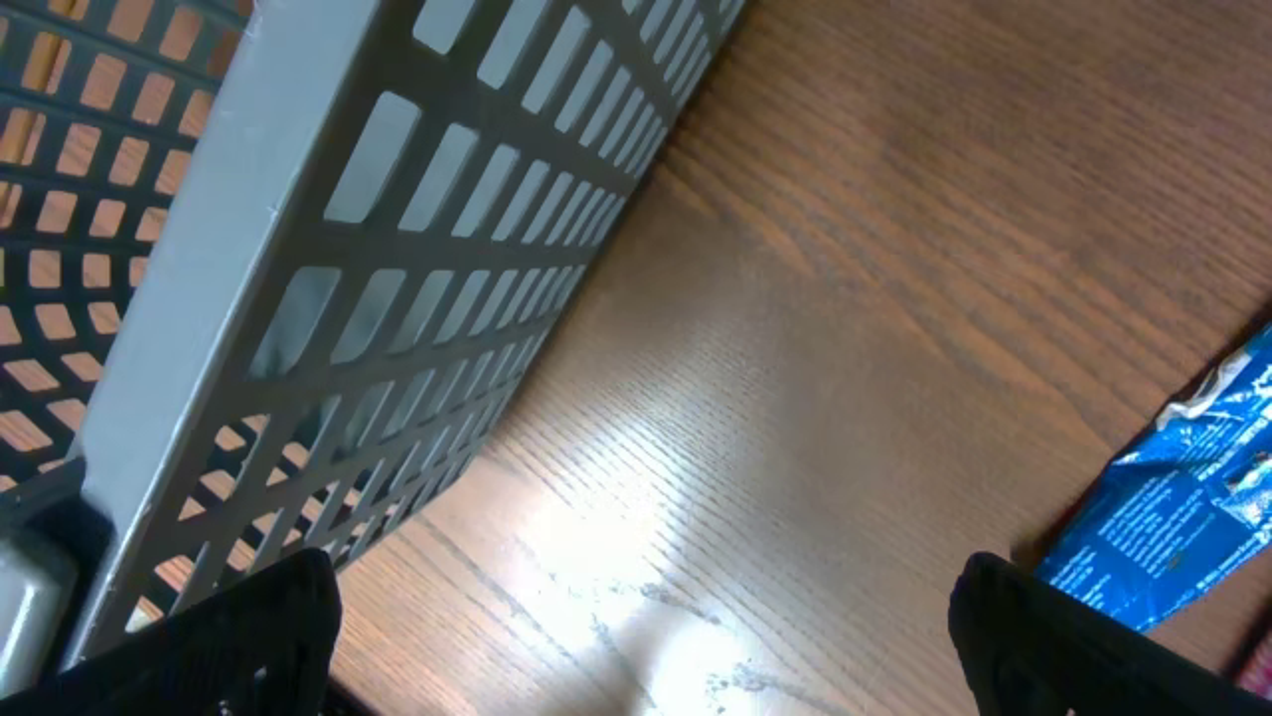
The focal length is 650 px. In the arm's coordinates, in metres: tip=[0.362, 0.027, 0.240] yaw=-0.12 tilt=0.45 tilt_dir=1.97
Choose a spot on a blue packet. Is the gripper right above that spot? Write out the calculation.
Blue packet: pixel (1173, 524)
Where the gripper would land: (748, 390)
Offset right in the picture ≈ 0.184 m
Offset up in the picture ≈ -0.047 m
Picture right, in the arm's axes = (cos(yaw), sin(yaw)) = (cos(-0.12), sin(-0.12)) = (0.993, -0.120)
Picture up, in the arm's axes = (-sin(yaw), cos(yaw)) = (0.120, 0.993)
Move = offset right · picture right + offset up · picture up = 0.184 · (0.993, -0.120) + (-0.047) · (0.120, 0.993) = (0.177, -0.069) m
Target = tip + move = (0.362, 0.027) + (0.177, -0.069) = (0.539, -0.042) m
Distance to move = √(0.177² + (-0.069)²) = 0.190 m
Lined up (within 0.02 m)? 0.190 ≥ 0.02, so no
